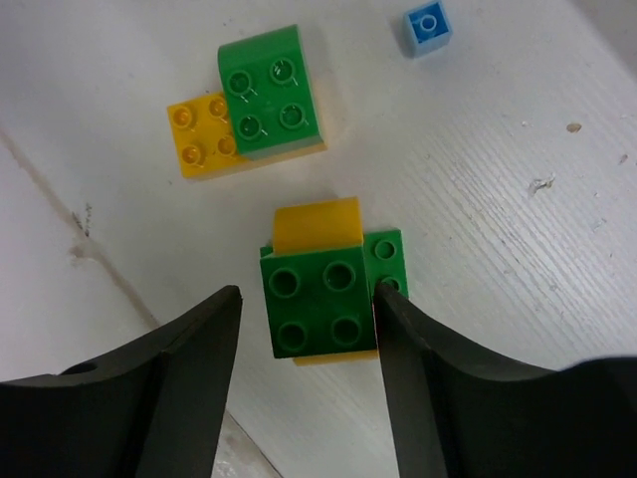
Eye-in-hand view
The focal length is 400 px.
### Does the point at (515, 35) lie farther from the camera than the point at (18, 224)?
nope

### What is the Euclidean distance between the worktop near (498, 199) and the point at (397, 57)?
About 76 mm, straight-line.

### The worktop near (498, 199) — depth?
It's 171 mm away.

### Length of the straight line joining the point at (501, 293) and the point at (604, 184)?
Looks like 63 mm.

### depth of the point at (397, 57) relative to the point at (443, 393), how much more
That's about 104 mm.

